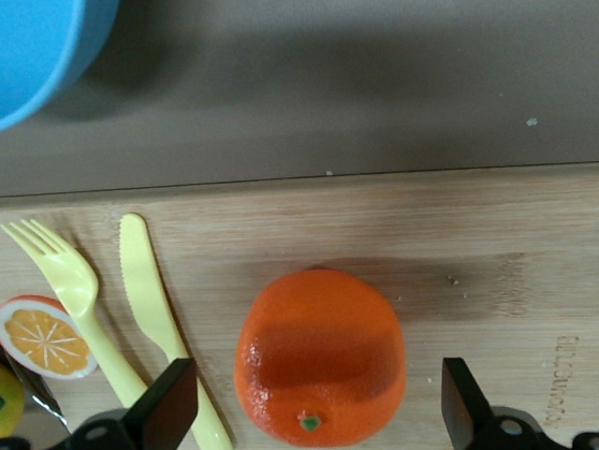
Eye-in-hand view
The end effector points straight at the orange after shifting 1 millimeter to the right and 8 millimeters up.
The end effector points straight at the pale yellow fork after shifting 127 millimeters to the left and 23 millimeters up.
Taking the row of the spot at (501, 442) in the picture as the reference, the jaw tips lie above it.
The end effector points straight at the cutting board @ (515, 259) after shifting 85 millimeters to the right and 38 millimeters up.
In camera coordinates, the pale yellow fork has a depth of 203 millimeters.
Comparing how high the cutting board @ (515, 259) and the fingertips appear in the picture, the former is higher.
